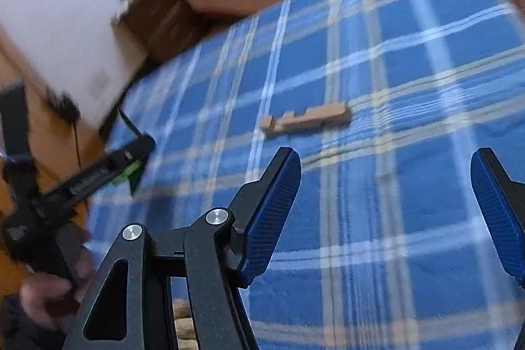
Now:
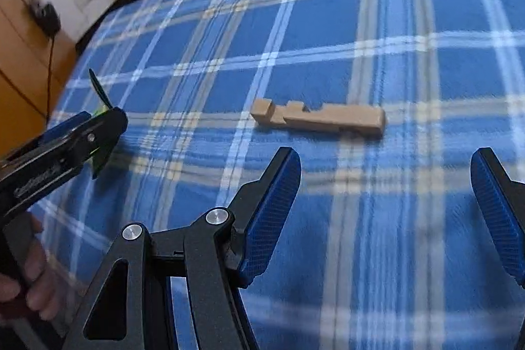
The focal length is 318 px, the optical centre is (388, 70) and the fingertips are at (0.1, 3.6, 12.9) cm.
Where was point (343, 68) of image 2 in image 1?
[320, 84]
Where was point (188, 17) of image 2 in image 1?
[202, 76]
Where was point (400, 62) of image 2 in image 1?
[358, 69]
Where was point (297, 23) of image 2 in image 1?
[284, 61]
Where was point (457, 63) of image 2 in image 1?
[399, 60]
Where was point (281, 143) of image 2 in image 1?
[281, 144]
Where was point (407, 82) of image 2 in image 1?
[364, 82]
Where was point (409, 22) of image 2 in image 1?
[362, 40]
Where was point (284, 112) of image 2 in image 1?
[281, 121]
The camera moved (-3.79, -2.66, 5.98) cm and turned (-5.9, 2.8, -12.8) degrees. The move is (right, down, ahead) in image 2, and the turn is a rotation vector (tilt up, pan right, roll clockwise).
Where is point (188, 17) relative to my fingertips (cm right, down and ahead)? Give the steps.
In image 1: (202, 76)
Lens distortion: too large to triangulate
Depth ~ 25.8 cm
Right of the camera ~ -19.1 cm
Down from the camera ~ -5.1 cm
From the fingertips = (right, down, depth) - fingertips = (-19.1, -5.1, 25.8) - (0.1, 3.6, 12.9) = (-19.2, -8.7, 12.9) cm
Between the fingers? no
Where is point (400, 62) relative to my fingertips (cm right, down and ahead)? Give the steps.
In image 1: (358, 69)
Lens distortion: small
Corrected for the turn = (358, 69) rotated by (5.9, -2.8, 12.8) degrees = (347, 28)
Shift in x = 347 - 400 = -53 px
Pixels from centre = 347 - 388 = -41 px
Depth = (focal length * move right - pixels from centre * move ahead) / shift = (318 * (-3.79) - (-41) * 5.98) / (-53) = (-1205.22 - (-245.18)) / (-53) = -960.04 / (-53) = 18.1 cm
Right of the camera = (x - centre x) * depth / focal length = (400 - 388) * 18.1 / 318 = 0.7 cm
Down from the camera = (y - centre y) * depth / focal length = (62 - 70) * 18.1 / 318 = -0.5 cm
From the fingertips = (right, down, depth) - fingertips = (0.7, -0.5, 18.1) - (0.1, 3.6, 12.9) = (0.6, -4.1, 5.2) cm
Between the fingers? no
